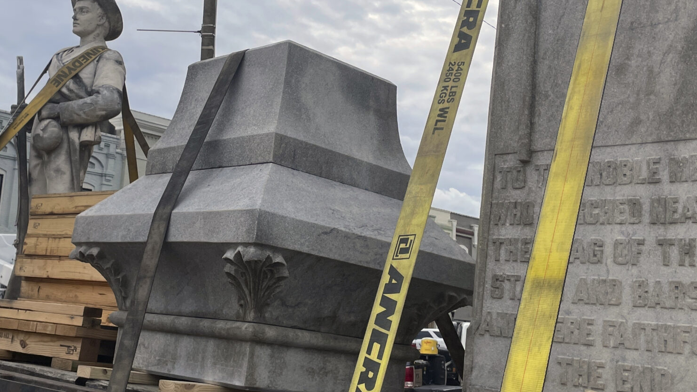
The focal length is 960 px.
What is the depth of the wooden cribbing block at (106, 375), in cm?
448.8
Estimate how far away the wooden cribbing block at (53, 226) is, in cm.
638.9
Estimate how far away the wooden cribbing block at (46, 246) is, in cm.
633.2
